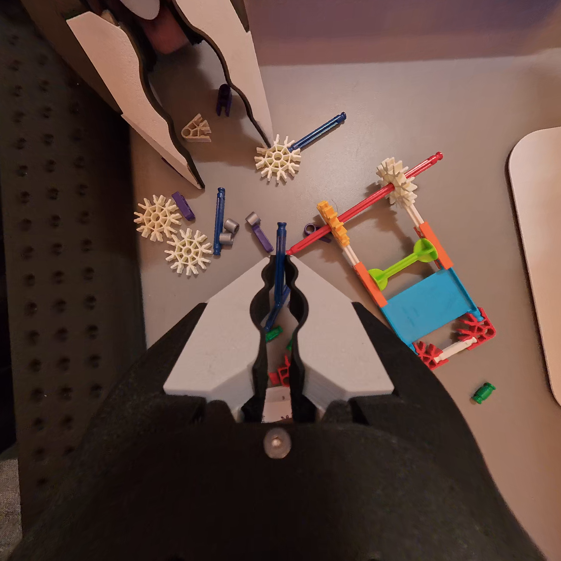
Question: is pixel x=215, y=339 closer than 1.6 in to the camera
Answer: no

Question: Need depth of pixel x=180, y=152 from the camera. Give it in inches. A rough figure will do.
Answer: It's 7 in away.

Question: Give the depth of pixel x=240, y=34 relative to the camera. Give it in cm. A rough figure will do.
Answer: Close to 14 cm.

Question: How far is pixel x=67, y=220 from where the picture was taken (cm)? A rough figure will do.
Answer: 18 cm, roughly.

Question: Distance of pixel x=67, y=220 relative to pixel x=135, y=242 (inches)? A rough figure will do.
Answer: Roughly 2 in in a straight line.

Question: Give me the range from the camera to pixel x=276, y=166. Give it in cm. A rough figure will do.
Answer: It's 20 cm away.

